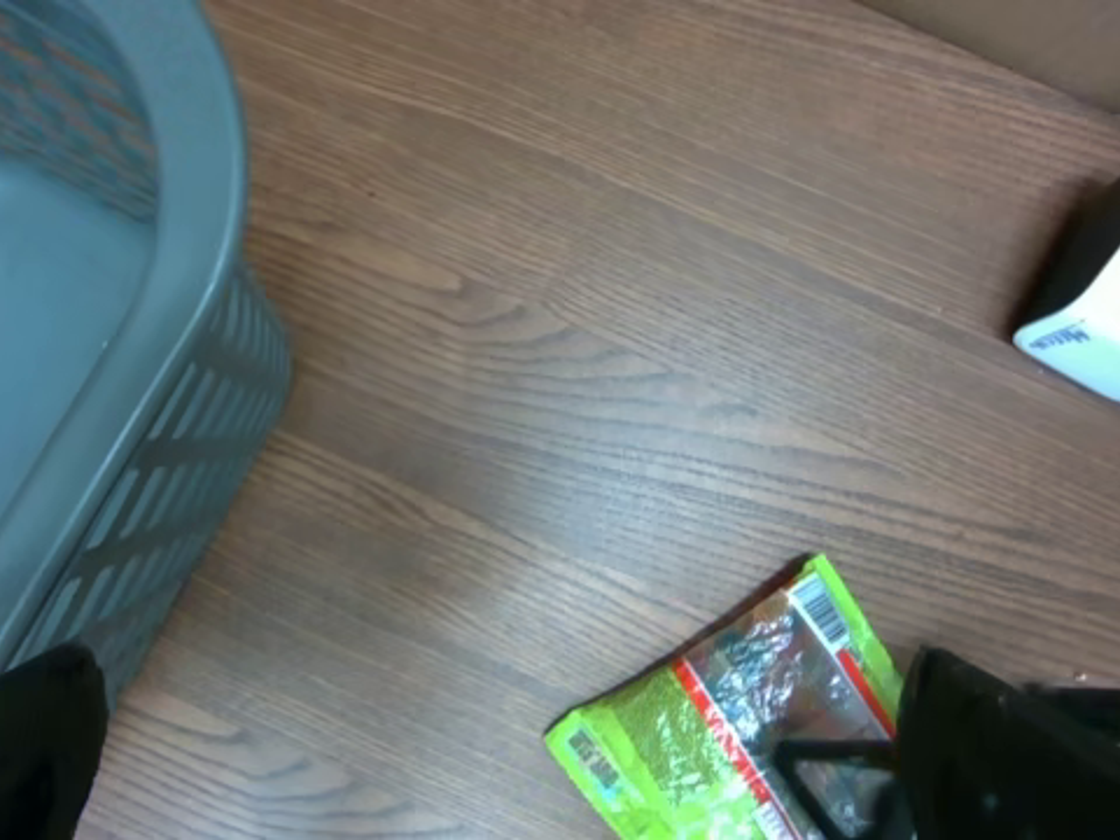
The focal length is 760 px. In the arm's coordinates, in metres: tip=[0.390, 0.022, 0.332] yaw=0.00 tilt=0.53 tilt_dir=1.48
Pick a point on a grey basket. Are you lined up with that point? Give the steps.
Grey basket: at (15, 351)
Where the gripper would land: (464, 528)
Gap right in the image ≈ -0.259 m
Gap up in the image ≈ 0.099 m
Image right, in the arm's axes = (cos(yaw), sin(yaw)) = (cos(0.00), sin(0.00)) = (1.000, 0.000)
Image up, in the arm's axes = (-sin(yaw), cos(yaw)) = (0.000, 1.000)
Move = gap right × image right + gap up × image up = -0.259 × (1.000, 0.000) + 0.099 × (0.000, 1.000) = (-0.259, 0.099) m
Goal = tip + move = (0.390, 0.022) + (-0.259, 0.099) = (0.131, 0.121) m
Distance to move = √((-0.259)² + 0.099²) = 0.277 m
Lined up (within 0.02 m)? 0.277 ≥ 0.02, so no
